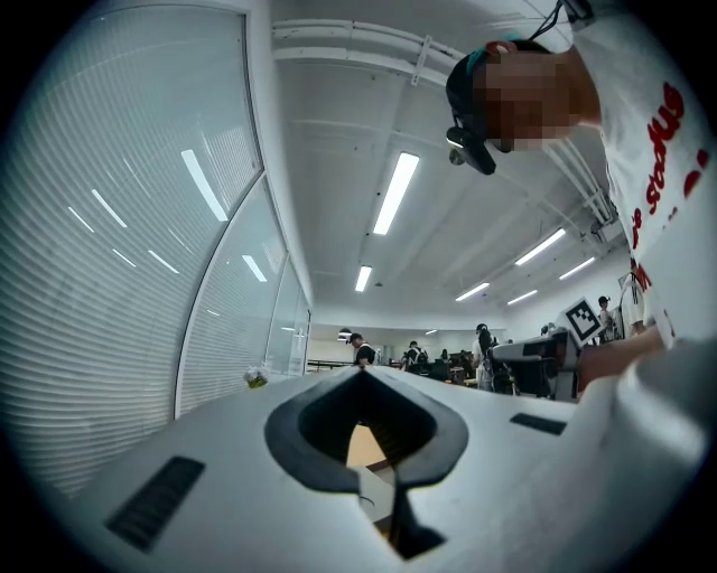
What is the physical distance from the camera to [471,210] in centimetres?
237.3

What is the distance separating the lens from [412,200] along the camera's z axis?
2316 mm

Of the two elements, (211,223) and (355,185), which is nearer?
(211,223)

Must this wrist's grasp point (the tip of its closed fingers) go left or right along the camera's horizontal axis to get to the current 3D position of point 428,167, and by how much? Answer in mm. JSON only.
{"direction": "right", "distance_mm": 872}

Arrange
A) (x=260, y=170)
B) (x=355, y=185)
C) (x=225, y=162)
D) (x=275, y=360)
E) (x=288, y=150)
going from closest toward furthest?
1. (x=225, y=162)
2. (x=260, y=170)
3. (x=288, y=150)
4. (x=275, y=360)
5. (x=355, y=185)

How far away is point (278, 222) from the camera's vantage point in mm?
1418

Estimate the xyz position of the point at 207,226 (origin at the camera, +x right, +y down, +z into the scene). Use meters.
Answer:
(-0.686, -0.267, 0.582)

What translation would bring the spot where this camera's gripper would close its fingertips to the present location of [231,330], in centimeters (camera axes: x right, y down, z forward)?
(-78.2, 21.5, 73.9)

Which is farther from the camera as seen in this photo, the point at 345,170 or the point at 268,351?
the point at 345,170

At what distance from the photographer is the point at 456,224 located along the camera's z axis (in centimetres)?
264.8

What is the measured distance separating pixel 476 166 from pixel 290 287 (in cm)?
227.7

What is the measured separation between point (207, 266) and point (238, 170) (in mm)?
549

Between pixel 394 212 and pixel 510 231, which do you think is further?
pixel 510 231

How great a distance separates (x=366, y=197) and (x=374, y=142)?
788mm

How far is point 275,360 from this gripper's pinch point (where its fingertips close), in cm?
195.6

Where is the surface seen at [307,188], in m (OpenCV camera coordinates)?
(-0.747, -1.373, 2.122)

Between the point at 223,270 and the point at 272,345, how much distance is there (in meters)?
1.082

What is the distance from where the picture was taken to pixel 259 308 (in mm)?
1241

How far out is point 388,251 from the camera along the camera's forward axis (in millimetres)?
3324

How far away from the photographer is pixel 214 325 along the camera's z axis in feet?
2.269

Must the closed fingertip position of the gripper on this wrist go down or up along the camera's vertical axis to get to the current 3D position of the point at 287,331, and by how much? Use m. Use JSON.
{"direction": "down", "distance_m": 0.555}

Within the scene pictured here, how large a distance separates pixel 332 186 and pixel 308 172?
0.367 m

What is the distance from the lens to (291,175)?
59.77 inches

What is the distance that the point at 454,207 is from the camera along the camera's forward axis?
2355 mm

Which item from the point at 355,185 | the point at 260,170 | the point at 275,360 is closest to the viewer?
the point at 260,170

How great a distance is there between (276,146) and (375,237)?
221.2 centimetres

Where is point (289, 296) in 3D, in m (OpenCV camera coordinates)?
(-0.935, 0.133, 2.117)
